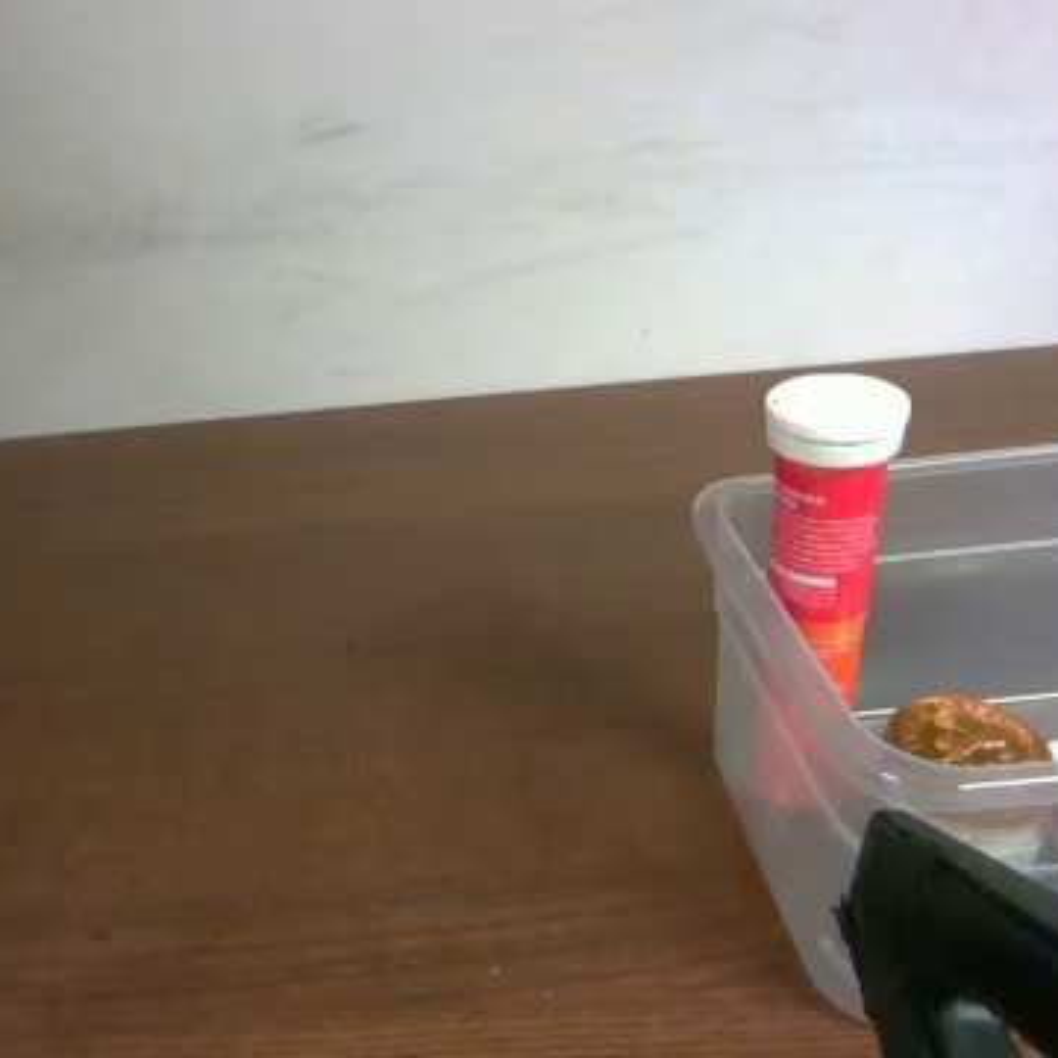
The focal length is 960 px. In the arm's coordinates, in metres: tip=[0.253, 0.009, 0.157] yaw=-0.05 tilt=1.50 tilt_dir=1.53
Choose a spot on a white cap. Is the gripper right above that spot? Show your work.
White cap: at (836, 412)
Spot straight below the gripper: below the image
Offset right in the image ~ 0.110 m
Offset up in the image ~ 0.160 m
Image right, in the arm's axes = (cos(yaw), sin(yaw)) = (cos(-0.05), sin(-0.05)) = (0.999, -0.050)
Image up, in the arm's axes = (-sin(yaw), cos(yaw)) = (0.050, 0.999)
Move = offset right * image right + offset up * image up = 0.110 * (0.999, -0.050) + 0.160 * (0.050, 0.999) = (0.118, 0.154) m
New position = tip + move = (0.253, 0.009) + (0.118, 0.154) = (0.371, 0.163) m
Distance to move = sqrt(0.118**2 + 0.154**2) = 0.194 m
Lined up (within 0.02 m)? 0.194 >= 0.02, so no
